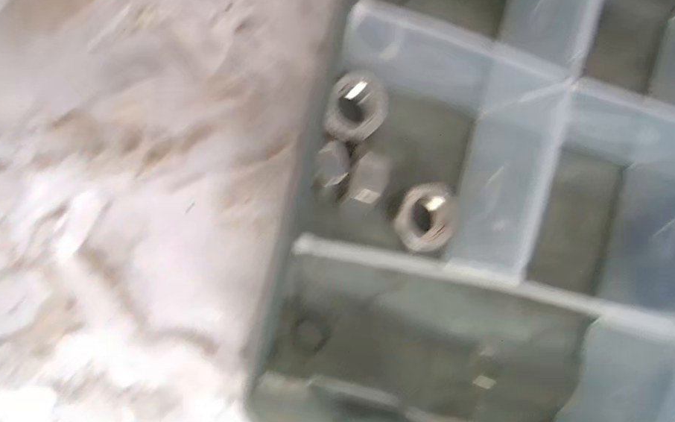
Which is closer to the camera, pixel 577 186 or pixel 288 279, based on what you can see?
pixel 288 279

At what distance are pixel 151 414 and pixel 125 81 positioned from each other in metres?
0.130

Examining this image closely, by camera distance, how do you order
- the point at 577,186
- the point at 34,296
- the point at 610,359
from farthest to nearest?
the point at 577,186, the point at 610,359, the point at 34,296

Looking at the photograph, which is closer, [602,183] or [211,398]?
[211,398]

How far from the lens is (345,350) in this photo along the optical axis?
217mm

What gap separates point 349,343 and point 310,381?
2.3cm

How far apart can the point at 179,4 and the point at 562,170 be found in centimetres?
17.9

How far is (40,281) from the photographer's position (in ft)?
0.609

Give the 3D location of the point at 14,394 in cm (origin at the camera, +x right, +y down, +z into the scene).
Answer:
(-13.3, 7.1, 18.1)

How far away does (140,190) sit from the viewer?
0.197m

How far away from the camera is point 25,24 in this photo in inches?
7.41

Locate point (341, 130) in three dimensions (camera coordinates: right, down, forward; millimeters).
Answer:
(0, -29, 207)

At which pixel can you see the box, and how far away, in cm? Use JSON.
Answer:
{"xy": [405, 333], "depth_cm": 22.4}

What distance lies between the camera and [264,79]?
0.213m

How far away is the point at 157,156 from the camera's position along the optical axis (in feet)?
0.655

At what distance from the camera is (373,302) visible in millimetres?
221

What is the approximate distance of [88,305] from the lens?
19.0 cm
